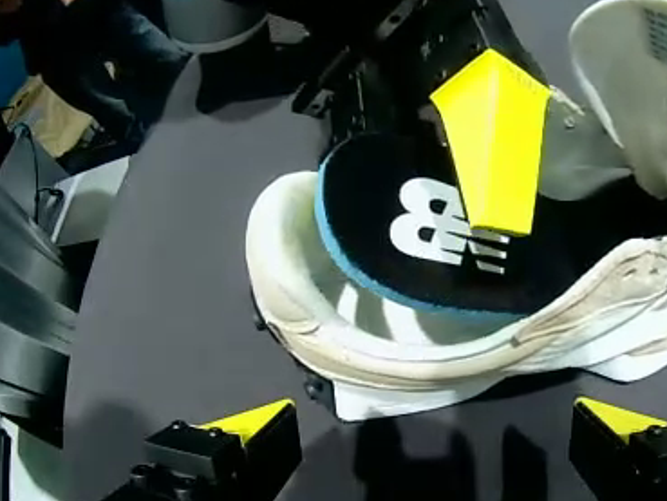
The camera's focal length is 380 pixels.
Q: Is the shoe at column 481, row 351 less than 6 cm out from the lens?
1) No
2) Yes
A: 1)
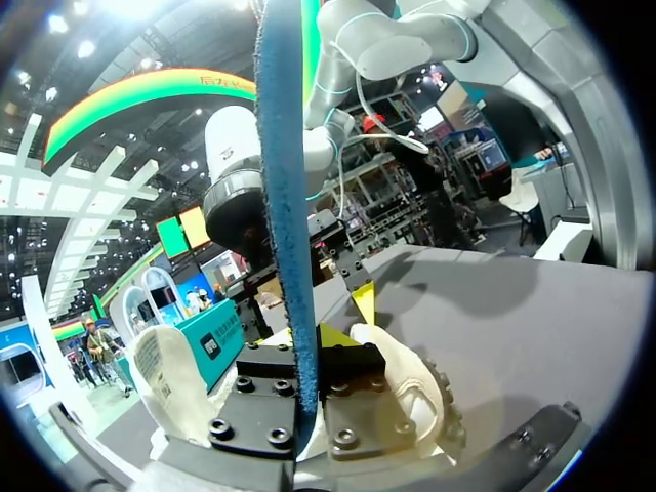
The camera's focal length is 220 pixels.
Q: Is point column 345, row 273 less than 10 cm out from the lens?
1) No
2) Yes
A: 1)
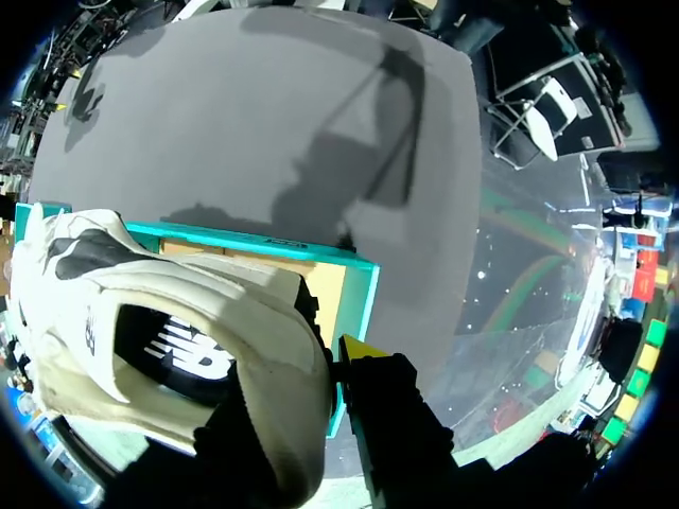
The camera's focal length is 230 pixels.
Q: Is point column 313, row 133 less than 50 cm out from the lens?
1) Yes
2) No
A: 1)
